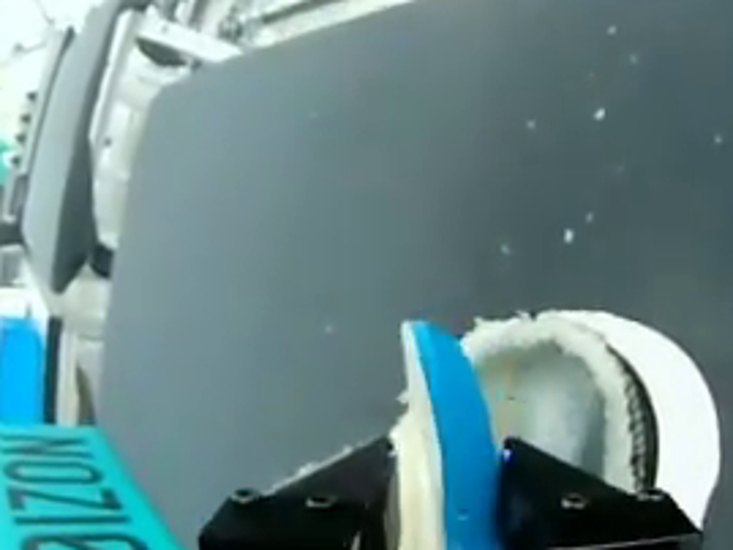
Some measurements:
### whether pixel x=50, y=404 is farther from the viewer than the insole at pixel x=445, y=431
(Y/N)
Y

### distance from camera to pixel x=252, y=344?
Approximately 33.2 cm

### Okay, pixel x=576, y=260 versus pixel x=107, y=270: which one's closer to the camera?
Pixel x=576, y=260

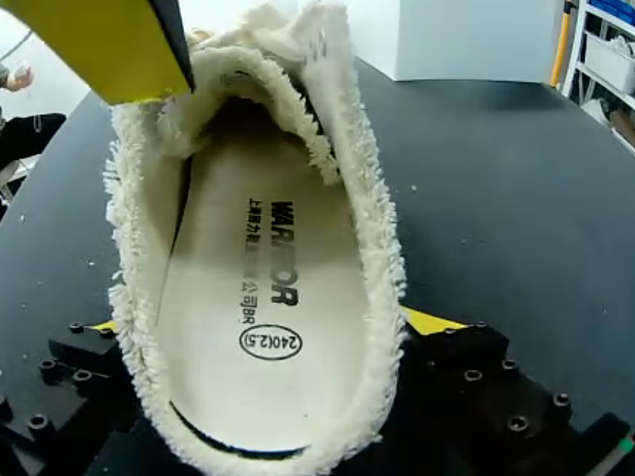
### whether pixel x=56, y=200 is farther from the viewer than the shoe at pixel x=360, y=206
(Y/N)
Y

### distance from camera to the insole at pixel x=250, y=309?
Approximately 9.2 cm

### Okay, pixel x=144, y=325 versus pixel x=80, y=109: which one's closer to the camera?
Pixel x=144, y=325

